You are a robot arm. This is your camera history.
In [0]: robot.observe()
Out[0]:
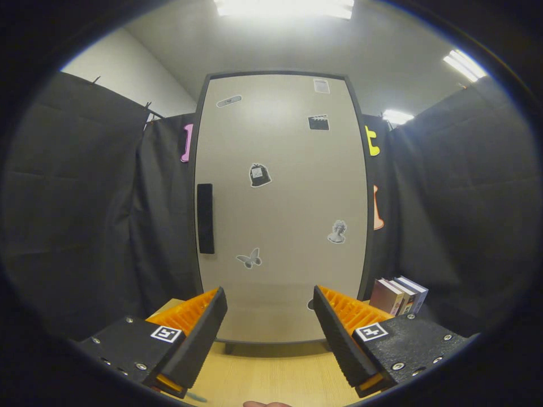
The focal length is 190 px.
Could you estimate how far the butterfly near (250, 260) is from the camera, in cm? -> Estimated at 34 cm.
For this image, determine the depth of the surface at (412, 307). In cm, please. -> The depth is 32 cm.
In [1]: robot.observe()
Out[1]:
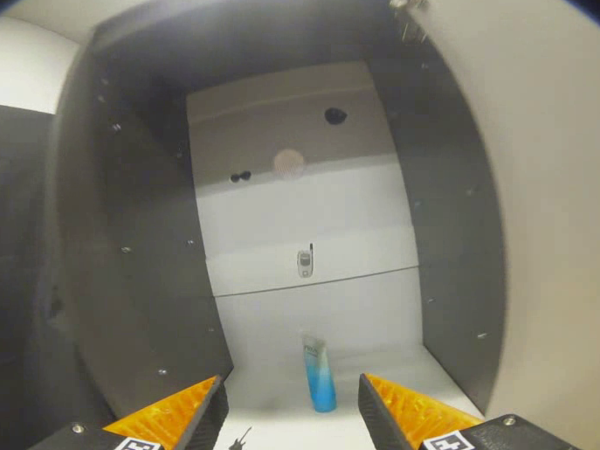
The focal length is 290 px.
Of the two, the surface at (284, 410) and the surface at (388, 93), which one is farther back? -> The surface at (388, 93) sits farther back.
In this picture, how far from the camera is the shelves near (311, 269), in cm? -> 44 cm from the camera.
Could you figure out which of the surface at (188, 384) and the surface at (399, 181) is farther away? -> That's the surface at (399, 181).
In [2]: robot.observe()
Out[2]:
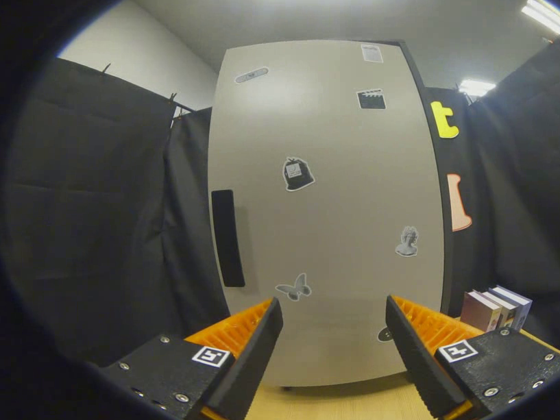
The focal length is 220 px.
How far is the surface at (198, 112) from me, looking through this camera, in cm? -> Its depth is about 105 cm.
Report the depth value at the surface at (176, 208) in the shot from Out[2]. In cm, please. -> Maybe 98 cm.
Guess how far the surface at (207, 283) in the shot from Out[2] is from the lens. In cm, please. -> Depth: 90 cm.
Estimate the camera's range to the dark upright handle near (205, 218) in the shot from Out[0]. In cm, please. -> It's about 32 cm away.
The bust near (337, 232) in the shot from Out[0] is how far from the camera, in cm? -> That's 34 cm.
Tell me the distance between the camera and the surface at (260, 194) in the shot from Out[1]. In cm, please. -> Maybe 46 cm.
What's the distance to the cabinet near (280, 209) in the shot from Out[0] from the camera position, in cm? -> About 34 cm.
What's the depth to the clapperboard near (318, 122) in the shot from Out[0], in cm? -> 34 cm or so.
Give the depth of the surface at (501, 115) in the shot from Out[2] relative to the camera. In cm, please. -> Approximately 60 cm.
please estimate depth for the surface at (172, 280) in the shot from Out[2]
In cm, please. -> It's roughly 91 cm from the lens.
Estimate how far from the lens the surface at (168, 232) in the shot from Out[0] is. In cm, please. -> Looks like 101 cm.
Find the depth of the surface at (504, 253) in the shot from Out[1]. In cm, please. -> That's 19 cm.
